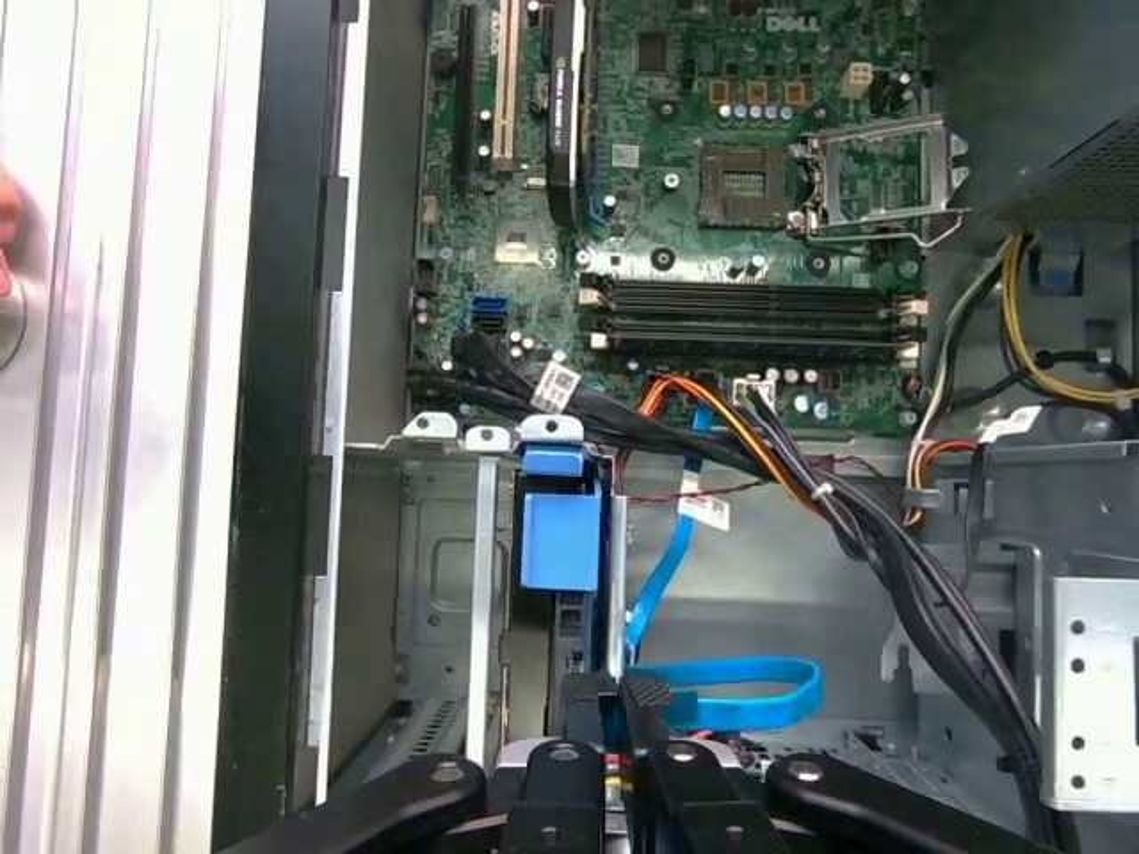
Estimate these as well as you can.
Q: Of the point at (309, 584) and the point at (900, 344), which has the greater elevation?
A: point at (309, 584)
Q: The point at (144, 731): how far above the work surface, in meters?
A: 0.00
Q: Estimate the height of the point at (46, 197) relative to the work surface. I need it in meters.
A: 0.00
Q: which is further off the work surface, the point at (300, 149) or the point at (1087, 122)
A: point at (300, 149)
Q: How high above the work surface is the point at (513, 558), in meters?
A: 0.16
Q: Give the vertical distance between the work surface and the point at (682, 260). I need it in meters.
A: 0.02
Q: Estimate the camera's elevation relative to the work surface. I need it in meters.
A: 0.35
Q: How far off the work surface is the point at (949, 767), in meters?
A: 0.04
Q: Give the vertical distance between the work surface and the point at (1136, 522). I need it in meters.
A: 0.15
